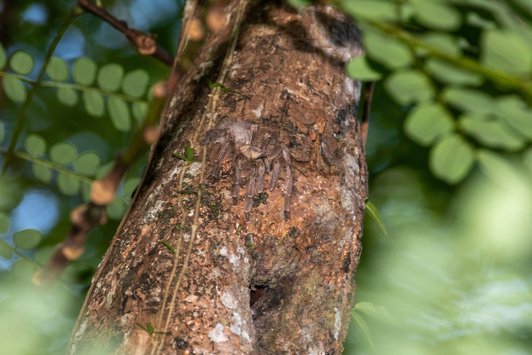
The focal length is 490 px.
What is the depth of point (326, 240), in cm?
49.8
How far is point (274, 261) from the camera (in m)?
0.478
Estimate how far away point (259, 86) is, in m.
0.534
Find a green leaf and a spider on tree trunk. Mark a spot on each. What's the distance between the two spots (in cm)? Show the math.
Green leaf: at (491, 132), depth: about 34.1 cm
Spider on tree trunk: at (254, 155), depth: about 48.6 cm
Offset across the image: about 17.0 cm
Depth offset = 48.6 - 34.1 = 14.5 cm
Distance = sqrt(offset across the image^2 + depth offset^2) = sqrt(17.0^2 + 14.5^2) = 22.3 cm
